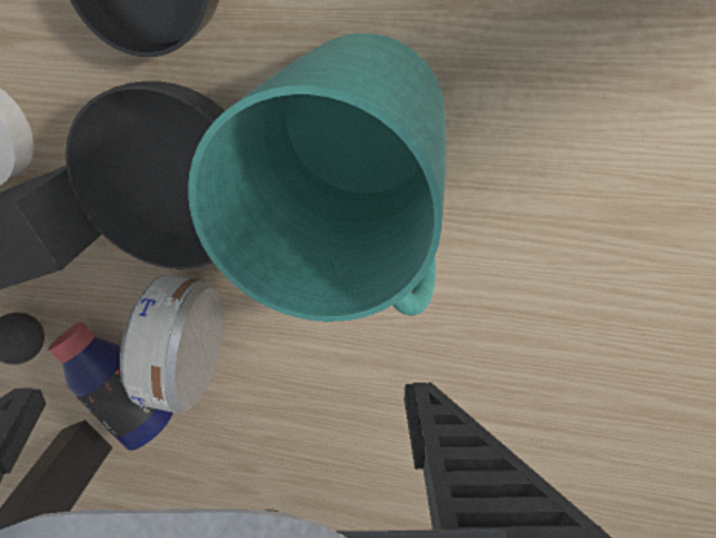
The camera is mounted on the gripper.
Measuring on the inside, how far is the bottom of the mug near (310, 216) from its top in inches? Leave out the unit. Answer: 4.4
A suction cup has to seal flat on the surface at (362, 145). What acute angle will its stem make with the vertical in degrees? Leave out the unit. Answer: 0
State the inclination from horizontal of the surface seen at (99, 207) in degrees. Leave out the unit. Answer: 82
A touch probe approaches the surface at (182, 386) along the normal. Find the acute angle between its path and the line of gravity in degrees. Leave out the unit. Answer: 89
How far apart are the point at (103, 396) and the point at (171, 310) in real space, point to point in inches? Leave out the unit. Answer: 4.9
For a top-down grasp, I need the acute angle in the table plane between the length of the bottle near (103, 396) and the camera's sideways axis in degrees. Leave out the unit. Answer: 59
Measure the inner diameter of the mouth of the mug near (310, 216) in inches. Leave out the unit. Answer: 3.6
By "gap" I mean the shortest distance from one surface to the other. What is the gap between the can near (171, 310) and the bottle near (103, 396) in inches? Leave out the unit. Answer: 1.6
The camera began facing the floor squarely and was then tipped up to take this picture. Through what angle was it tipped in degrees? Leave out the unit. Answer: 33
